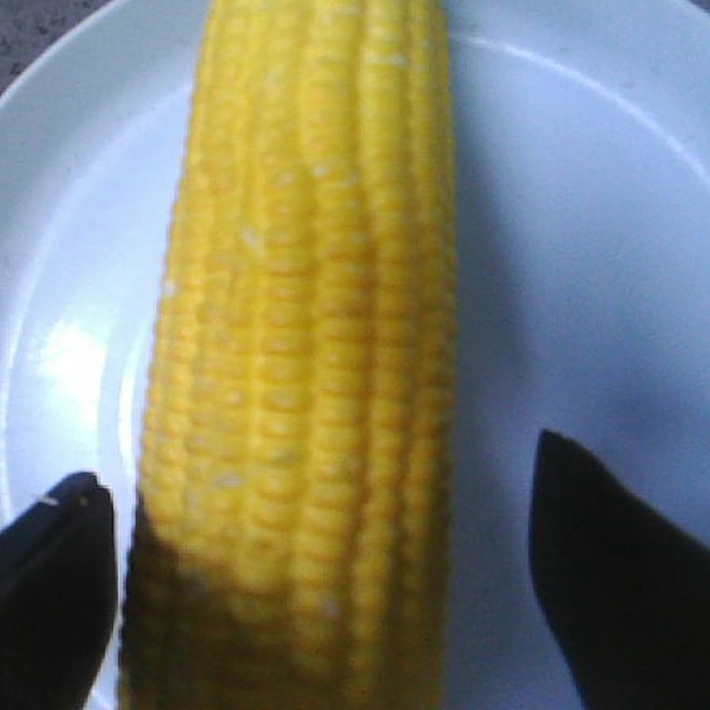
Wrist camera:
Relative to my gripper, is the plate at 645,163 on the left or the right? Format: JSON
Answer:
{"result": "right"}
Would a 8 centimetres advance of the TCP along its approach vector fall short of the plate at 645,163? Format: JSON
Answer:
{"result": false}
